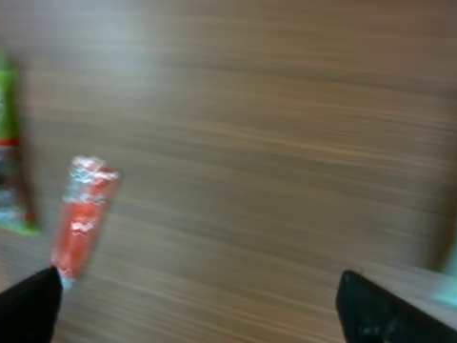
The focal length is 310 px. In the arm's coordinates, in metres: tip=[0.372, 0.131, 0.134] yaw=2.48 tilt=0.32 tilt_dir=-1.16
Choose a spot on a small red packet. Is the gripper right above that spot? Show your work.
Small red packet: at (92, 177)
Going straight down, the gripper lands at: (255, 166)
Offset right in the image ≈ -0.143 m
Offset up in the image ≈ -0.023 m
Image right, in the arm's axes = (cos(yaw), sin(yaw)) = (cos(2.48), sin(2.48)) = (-0.789, 0.614)
Image up, in the arm's axes = (-sin(yaw), cos(yaw)) = (-0.614, -0.789)
Move = offset right × image right + offset up × image up = -0.143 × (-0.789, 0.614) + (-0.023) × (-0.614, -0.789) = (0.127, -0.070) m
New position = tip + move = (0.372, 0.131) + (0.127, -0.070) = (0.499, 0.061) m
Distance to move = √(0.127² + (-0.070)²) = 0.145 m
Lined up (within 0.02 m)? 0.145 ≥ 0.02, so no
